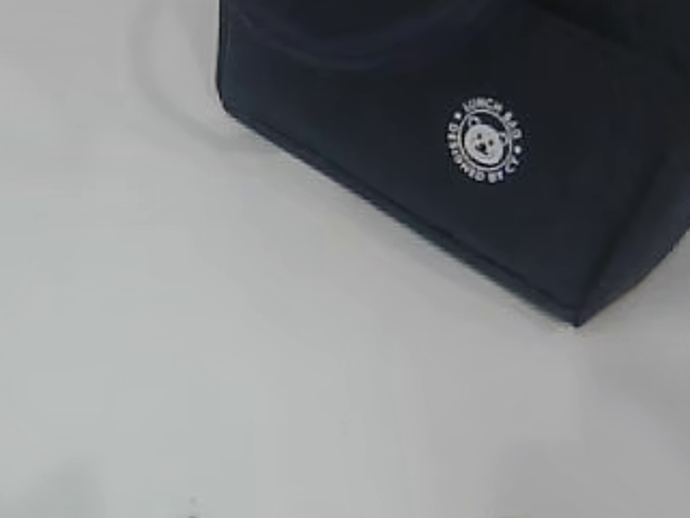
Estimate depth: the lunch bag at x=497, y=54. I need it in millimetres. about 388mm
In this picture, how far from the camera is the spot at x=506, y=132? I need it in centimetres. about 40.7cm
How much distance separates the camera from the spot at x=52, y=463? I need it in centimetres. about 39.4cm
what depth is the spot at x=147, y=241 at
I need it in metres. about 0.470m
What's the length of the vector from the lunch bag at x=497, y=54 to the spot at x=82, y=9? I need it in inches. about 10.9in
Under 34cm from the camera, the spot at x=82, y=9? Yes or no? no
